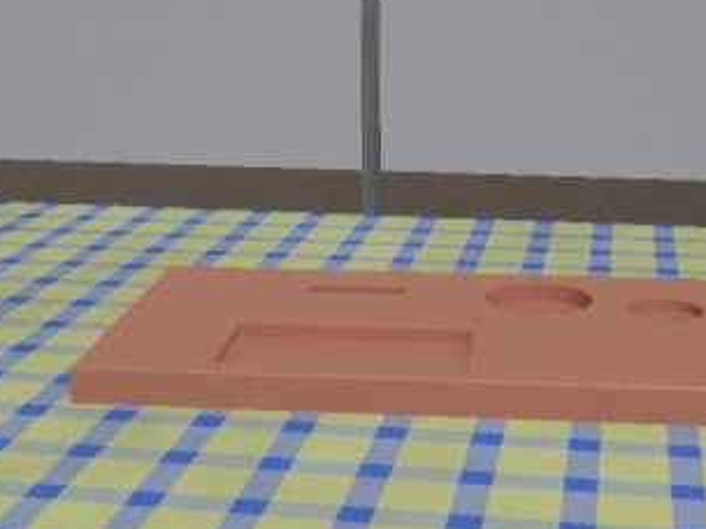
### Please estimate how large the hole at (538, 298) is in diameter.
2.9 centimeters.

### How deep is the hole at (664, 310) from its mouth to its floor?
0.3 centimeters.

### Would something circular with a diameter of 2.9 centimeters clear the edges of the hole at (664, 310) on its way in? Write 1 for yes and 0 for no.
0

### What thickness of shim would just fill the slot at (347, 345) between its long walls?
3.0 centimeters.

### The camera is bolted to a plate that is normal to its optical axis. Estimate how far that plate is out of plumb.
15 deg.

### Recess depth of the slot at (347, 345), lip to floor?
0.3 centimeters.

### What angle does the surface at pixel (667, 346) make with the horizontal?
0 deg.

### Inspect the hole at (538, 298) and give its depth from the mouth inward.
0.5 centimeters.

